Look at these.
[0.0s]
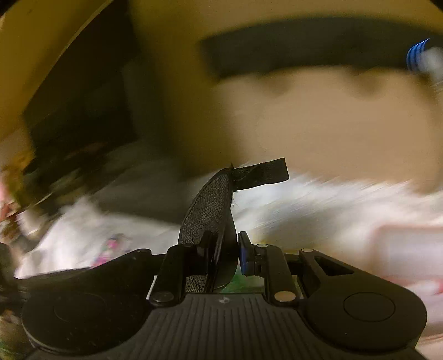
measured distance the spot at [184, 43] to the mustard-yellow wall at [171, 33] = 3.4 centimetres.
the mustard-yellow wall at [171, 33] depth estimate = 28.0 centimetres.
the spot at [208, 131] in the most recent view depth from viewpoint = 38.1 centimetres.
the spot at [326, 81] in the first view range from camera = 25.0 centimetres.
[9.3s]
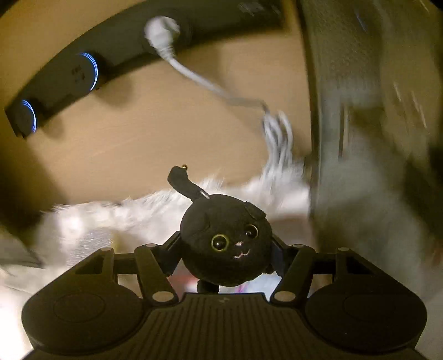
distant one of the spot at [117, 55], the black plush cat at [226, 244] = The spot at [117, 55].
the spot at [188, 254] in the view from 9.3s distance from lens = 11.1 centimetres.
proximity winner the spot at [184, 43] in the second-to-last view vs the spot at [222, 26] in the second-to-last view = The spot at [222, 26] in the second-to-last view.
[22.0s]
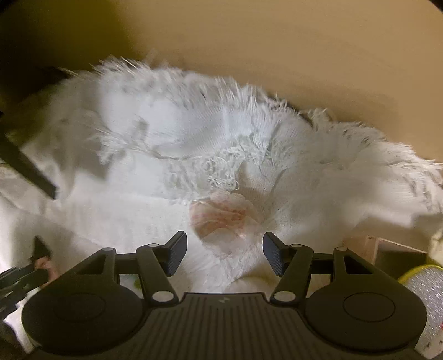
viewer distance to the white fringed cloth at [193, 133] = 14.7 centimetres.
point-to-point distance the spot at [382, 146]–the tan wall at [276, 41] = 12.8 centimetres.
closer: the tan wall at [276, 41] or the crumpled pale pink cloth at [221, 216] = The tan wall.
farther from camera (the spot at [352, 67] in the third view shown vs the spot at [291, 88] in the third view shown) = The spot at [291, 88] in the third view shown.
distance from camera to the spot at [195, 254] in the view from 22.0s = 20.2 centimetres.
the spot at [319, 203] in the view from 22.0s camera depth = 19.1 centimetres.
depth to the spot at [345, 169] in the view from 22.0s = 15.6 centimetres.
